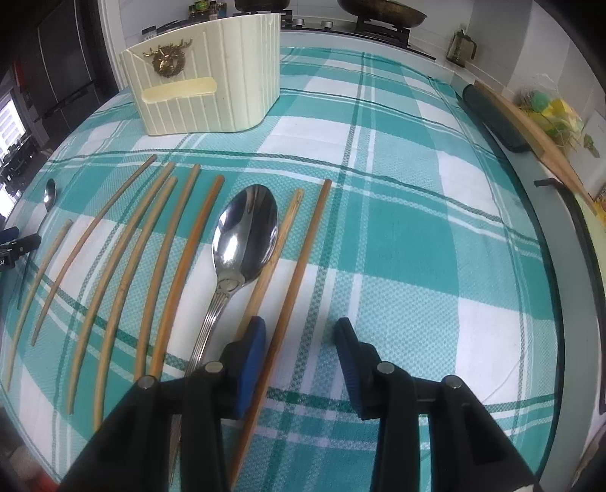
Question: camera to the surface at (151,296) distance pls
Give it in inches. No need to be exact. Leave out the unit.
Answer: 5

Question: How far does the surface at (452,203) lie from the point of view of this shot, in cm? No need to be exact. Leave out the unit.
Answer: 17

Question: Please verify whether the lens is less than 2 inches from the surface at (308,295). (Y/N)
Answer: N

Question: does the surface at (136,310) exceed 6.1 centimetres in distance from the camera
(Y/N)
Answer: Y

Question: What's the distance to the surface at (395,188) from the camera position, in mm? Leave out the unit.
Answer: 172

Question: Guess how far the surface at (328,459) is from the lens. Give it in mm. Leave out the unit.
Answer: 88

